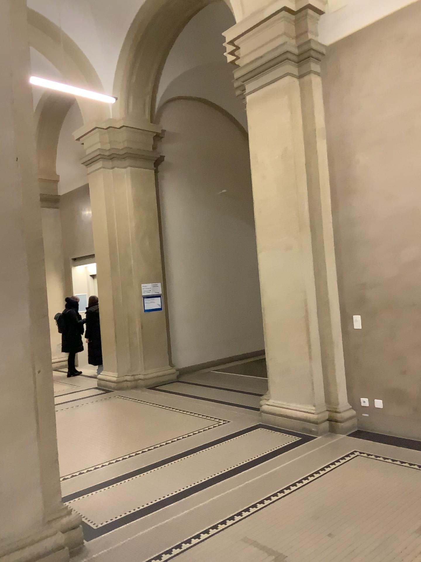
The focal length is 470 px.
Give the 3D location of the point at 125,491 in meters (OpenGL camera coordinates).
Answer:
(-0.70, -1.79, -3.84)

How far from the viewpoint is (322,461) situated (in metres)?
4.16

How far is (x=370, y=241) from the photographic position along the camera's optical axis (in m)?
4.87

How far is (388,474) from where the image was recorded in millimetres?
3809

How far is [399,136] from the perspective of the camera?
4.63m

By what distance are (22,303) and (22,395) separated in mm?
566

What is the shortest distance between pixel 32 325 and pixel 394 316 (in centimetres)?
346

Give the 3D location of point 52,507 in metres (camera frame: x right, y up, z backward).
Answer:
(-1.01, -1.49, -3.00)

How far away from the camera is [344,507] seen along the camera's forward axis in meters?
3.32

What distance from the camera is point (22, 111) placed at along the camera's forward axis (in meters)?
3.07

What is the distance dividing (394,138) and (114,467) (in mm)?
4211

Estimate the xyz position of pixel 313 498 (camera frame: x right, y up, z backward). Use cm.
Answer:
(78, -167, -348)

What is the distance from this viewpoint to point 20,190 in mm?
2934

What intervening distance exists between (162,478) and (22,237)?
7.95 feet

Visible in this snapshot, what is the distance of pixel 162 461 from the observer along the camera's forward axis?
4465mm

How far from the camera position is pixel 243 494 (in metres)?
3.64

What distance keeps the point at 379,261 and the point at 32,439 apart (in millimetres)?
3622
